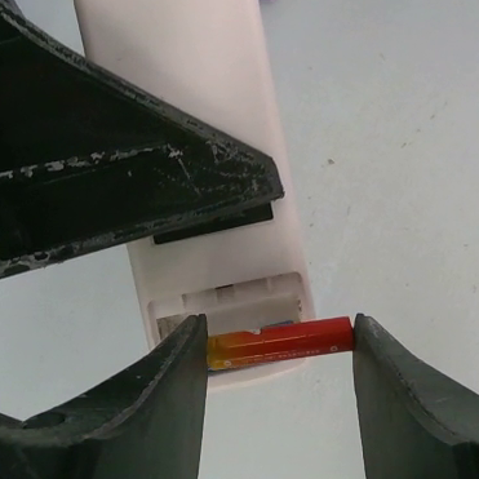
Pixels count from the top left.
Does aligning the hand with the red battery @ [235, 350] involve moving right?
(a) No
(b) Yes

a

